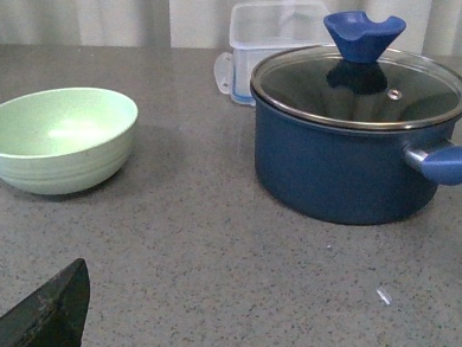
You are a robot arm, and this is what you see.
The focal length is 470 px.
Could you tell me how far to the left or right the green bowl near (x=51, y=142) is from the fingers? Reply in plain English.
Answer: It's 183mm left.
What's the approach distance from the fingertips to the green bowl? Reply in plain English.
Answer: The green bowl: 322mm.
